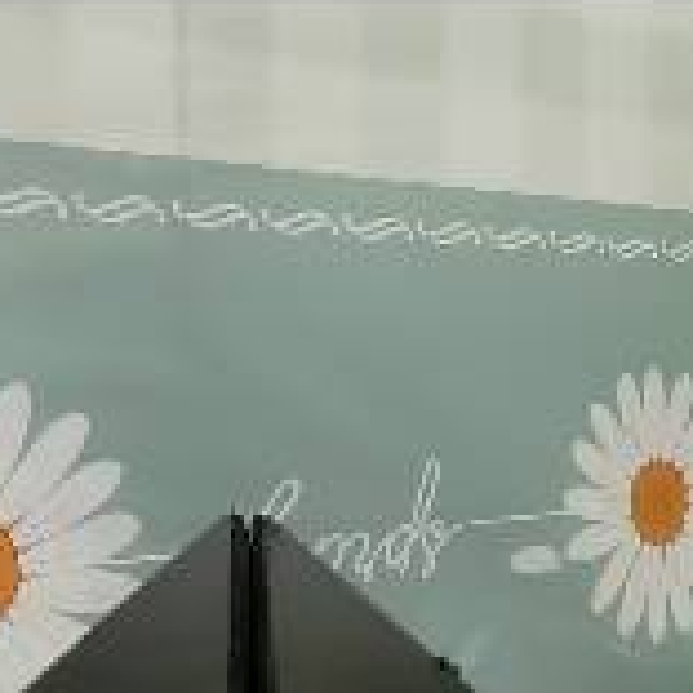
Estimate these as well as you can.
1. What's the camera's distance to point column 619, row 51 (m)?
0.483 meters.
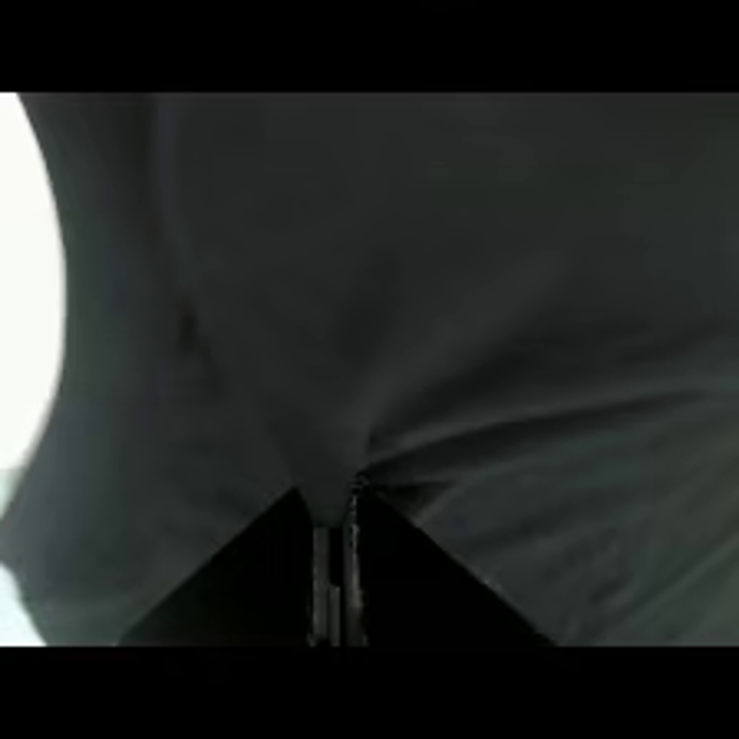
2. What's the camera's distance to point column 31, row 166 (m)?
0.156 meters.
